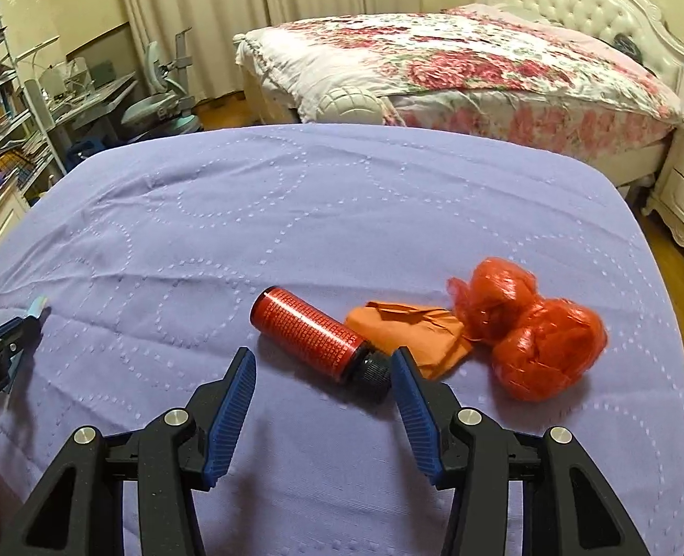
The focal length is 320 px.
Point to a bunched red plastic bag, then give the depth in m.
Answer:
(532,335), 0.114 m

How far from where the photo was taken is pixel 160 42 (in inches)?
65.56

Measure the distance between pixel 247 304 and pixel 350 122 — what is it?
285mm

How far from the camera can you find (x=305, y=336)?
5.25 inches

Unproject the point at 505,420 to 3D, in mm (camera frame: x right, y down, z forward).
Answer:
(72, 62, 119)

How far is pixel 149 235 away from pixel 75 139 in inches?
81.22

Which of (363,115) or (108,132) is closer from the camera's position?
(363,115)

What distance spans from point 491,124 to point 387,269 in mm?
475

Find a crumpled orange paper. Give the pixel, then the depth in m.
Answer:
(417, 333), 0.139 m

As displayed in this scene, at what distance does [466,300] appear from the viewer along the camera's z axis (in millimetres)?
144

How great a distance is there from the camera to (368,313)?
5.96 inches

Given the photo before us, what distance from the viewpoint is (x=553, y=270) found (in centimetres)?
16.7

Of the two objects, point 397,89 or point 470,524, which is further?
point 397,89

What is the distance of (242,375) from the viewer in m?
0.100

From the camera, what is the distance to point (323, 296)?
17.2cm

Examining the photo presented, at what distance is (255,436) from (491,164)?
26.3cm

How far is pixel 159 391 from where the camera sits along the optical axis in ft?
0.458

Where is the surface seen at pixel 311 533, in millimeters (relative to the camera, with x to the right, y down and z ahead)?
(-10, 100, 97)

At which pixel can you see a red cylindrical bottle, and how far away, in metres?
[306,335], 0.133 metres

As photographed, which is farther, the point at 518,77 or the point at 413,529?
the point at 518,77
